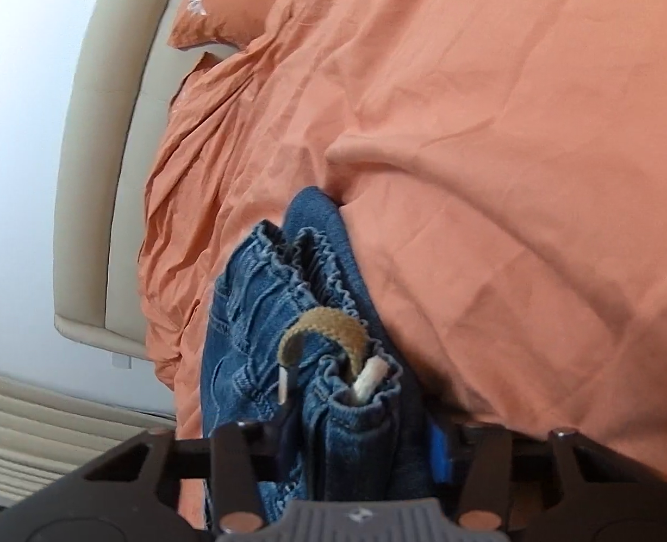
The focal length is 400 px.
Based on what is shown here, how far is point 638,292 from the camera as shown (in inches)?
2.48

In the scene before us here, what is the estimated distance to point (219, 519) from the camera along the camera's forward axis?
5.5cm

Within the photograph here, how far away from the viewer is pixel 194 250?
2.896ft

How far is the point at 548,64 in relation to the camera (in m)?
0.09

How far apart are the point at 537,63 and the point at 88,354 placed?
1.99 meters

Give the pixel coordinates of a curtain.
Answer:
(14, 421)

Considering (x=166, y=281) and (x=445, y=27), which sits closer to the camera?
(x=445, y=27)

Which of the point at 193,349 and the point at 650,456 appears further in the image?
the point at 193,349

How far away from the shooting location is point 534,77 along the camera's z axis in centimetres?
9.5

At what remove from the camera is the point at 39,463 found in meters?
1.24

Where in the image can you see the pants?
(259, 334)

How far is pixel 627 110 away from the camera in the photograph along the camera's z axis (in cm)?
6.6

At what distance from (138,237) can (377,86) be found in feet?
4.12

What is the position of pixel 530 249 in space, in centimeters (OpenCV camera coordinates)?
(5.0, -0.6, 9.5)

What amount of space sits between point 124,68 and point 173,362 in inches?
35.28

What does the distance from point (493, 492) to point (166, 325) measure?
110.5 cm

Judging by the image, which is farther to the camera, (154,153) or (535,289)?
(154,153)

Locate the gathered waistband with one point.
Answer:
(307, 296)

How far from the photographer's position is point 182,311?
92.4 cm

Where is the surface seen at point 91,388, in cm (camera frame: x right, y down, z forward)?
(-124.2, 55.7, 170.8)
